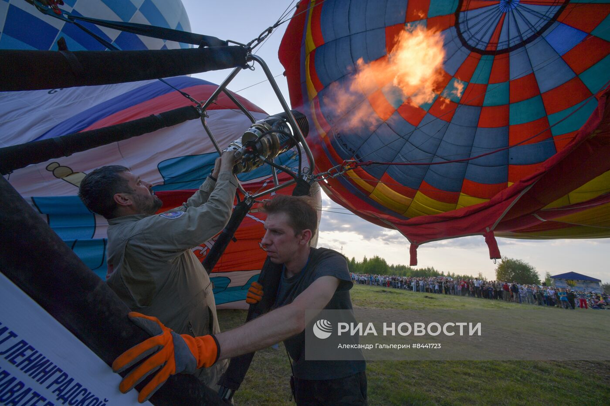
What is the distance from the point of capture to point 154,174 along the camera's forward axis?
3.95 m

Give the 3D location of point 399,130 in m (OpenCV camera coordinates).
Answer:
(1.47, -1.14, 4.76)

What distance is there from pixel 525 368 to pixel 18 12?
28.8ft

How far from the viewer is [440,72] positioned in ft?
14.7

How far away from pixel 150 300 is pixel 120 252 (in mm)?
277

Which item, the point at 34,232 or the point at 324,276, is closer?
the point at 34,232

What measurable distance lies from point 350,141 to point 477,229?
2.13 meters

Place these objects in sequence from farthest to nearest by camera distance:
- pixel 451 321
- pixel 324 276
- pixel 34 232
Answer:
pixel 451 321 → pixel 324 276 → pixel 34 232

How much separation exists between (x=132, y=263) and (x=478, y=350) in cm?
513

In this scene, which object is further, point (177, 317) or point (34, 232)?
point (177, 317)

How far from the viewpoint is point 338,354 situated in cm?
140

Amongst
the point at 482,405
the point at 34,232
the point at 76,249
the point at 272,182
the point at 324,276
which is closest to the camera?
the point at 34,232

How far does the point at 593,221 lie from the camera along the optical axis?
4.34 m

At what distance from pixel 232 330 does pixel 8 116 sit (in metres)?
5.12

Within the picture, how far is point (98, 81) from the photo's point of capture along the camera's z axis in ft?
3.68

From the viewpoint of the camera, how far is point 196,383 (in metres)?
0.87

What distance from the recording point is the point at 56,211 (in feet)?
11.5

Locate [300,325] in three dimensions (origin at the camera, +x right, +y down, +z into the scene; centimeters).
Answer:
(-2, 43, 106)

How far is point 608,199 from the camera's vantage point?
12.0ft

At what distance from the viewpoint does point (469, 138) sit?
4.72 m

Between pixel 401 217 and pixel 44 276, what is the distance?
5.31 m

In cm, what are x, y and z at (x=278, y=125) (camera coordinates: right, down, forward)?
(-17, -51, 200)

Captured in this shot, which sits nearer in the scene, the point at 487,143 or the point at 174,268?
the point at 174,268
